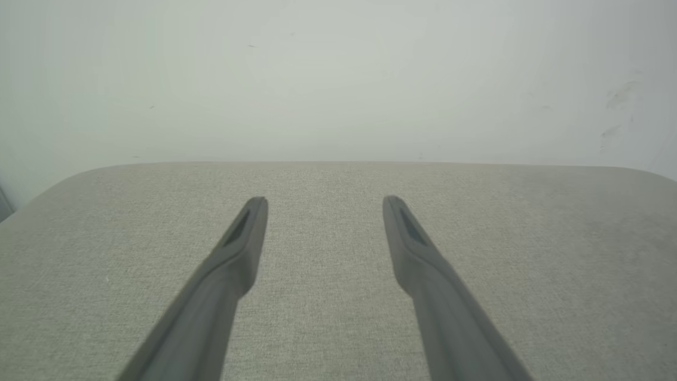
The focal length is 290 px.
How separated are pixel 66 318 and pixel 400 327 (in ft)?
0.861

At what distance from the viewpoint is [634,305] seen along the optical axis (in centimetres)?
25.9

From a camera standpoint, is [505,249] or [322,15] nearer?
[505,249]

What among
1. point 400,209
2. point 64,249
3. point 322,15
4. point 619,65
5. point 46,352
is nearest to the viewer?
point 400,209

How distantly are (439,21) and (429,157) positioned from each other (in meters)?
0.283

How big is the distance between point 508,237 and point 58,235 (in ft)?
1.617

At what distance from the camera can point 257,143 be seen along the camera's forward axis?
64.0cm

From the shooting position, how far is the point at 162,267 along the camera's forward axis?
0.270m

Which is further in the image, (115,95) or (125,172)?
(115,95)

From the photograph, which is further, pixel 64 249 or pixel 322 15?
pixel 322 15

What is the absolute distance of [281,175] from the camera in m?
0.438

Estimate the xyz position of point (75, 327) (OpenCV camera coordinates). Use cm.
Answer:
(-20.1, 10.5, 21.6)

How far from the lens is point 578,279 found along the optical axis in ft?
0.923

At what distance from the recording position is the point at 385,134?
65.7 cm

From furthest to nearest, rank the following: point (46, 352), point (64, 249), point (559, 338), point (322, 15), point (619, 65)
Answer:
1. point (619, 65)
2. point (322, 15)
3. point (64, 249)
4. point (559, 338)
5. point (46, 352)

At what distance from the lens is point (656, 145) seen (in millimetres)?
743

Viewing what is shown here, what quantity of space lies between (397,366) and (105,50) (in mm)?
683

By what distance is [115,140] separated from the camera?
60.9 cm

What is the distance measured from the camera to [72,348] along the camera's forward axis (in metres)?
0.203

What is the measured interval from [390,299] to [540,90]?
0.639 meters

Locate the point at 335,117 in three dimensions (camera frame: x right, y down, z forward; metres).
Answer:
(-0.008, -0.158, 0.625)

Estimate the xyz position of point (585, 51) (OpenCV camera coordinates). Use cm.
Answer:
(52.3, -29.4, 60.2)

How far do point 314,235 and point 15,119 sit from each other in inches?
28.22
